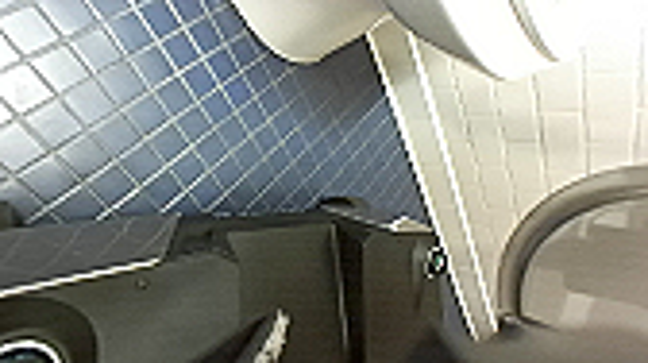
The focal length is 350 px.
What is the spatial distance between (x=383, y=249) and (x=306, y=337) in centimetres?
16.5

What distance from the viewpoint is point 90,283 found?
0.862 feet

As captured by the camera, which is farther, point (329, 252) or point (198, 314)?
point (329, 252)

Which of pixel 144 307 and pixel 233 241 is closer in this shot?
pixel 144 307

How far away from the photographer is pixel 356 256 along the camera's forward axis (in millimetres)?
477

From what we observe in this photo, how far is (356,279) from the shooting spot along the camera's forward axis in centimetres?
47.8

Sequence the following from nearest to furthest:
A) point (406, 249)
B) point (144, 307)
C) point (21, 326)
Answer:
1. point (21, 326)
2. point (144, 307)
3. point (406, 249)

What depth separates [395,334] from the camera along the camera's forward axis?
1.767 feet

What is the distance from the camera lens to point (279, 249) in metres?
0.440

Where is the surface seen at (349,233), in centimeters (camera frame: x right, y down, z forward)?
(4.2, 6.0, 49.1)

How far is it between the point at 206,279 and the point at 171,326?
0.159 feet

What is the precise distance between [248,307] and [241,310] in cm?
1.0

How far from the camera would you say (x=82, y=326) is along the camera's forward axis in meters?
0.256

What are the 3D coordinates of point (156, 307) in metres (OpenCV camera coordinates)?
(-0.140, 0.100, 0.296)

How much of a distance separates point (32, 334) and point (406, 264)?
46.7cm

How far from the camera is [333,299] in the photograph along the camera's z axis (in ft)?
1.571

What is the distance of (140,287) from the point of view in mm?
287

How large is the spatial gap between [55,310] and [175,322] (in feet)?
0.303

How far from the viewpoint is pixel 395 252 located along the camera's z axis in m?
0.531

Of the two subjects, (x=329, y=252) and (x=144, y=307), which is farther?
(x=329, y=252)

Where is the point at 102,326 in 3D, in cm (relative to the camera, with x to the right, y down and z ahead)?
(-16.8, 10.5, 26.7)

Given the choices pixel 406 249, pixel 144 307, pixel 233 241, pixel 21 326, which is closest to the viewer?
pixel 21 326
